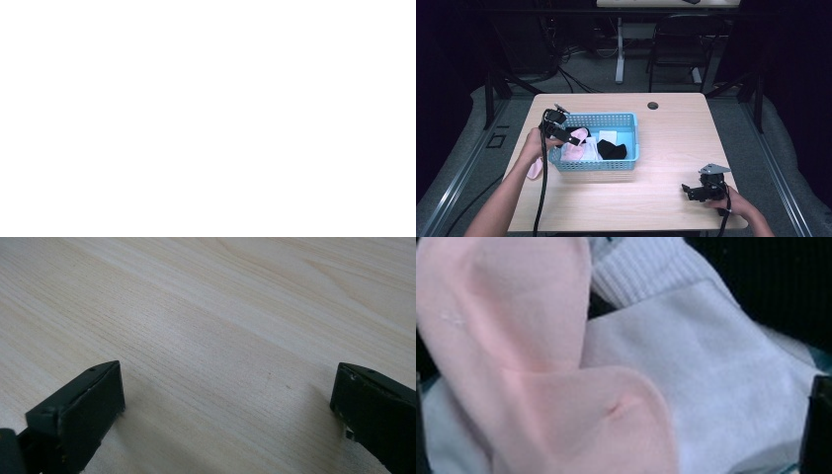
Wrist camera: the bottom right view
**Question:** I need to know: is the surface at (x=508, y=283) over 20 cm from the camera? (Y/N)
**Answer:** N

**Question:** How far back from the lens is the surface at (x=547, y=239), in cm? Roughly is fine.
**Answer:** 16 cm

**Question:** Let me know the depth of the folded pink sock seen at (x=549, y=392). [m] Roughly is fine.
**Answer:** 0.16 m

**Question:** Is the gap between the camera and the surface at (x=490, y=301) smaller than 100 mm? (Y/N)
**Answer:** N

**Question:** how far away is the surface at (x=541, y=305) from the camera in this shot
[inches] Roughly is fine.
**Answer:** 6 in

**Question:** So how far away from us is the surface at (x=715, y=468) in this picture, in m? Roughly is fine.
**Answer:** 0.18 m

